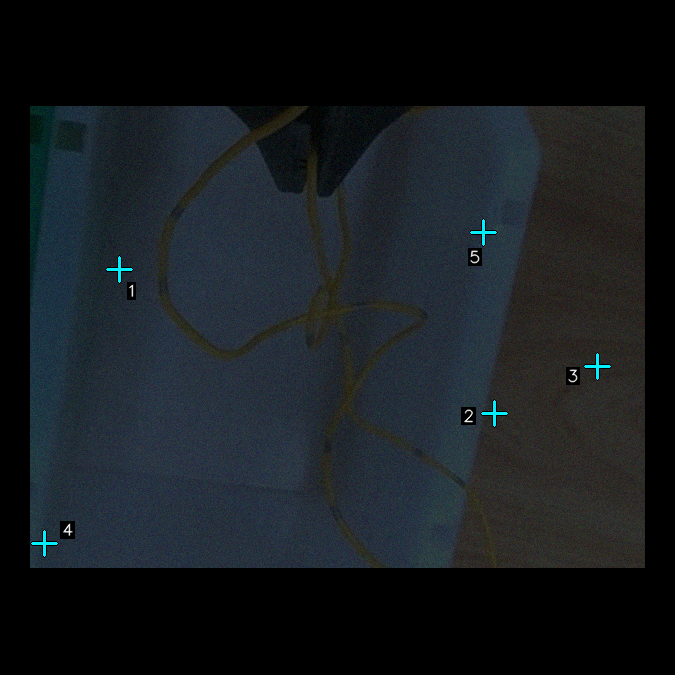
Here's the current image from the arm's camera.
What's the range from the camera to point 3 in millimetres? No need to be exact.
around 307 mm

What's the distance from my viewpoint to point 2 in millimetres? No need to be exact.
around 302 mm

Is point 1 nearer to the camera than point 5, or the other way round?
point 5

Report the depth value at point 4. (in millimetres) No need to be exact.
around 212 mm

